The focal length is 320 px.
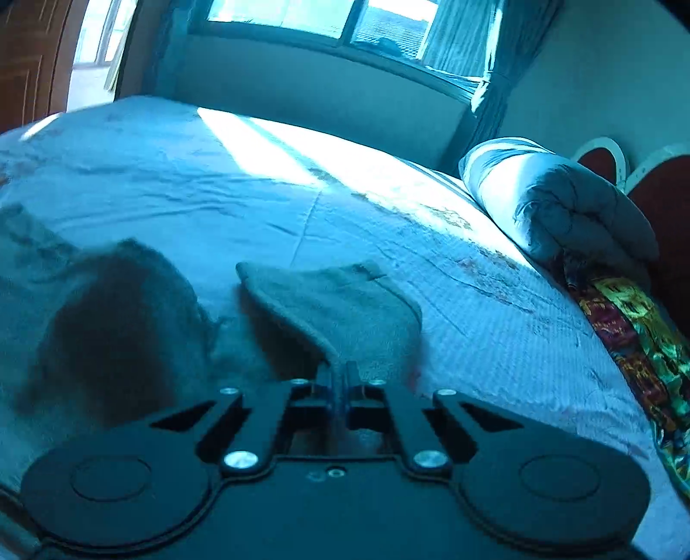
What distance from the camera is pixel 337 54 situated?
132.9cm

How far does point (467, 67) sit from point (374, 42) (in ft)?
1.971

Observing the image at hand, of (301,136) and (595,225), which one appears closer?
(595,225)

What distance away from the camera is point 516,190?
64.4 cm

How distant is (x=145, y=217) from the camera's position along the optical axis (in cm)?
30.7

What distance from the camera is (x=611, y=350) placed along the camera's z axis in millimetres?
411

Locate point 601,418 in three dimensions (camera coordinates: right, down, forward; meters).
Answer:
(0.304, 0.144, 0.262)

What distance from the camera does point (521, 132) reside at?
1.406 m

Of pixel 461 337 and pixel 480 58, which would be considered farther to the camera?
pixel 480 58

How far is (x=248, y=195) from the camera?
424mm

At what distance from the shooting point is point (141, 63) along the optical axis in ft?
3.969

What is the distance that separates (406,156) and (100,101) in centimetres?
349.2

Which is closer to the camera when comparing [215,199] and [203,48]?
[215,199]

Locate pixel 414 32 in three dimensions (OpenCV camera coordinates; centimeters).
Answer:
(46.2, -164.6, 148.0)

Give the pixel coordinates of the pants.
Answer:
(345, 301)

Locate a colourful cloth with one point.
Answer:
(625, 327)

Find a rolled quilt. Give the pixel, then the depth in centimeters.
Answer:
(560,202), 58.7 centimeters

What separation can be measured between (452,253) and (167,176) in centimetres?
45.5

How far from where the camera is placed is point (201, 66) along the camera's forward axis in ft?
4.261

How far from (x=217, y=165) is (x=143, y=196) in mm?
190
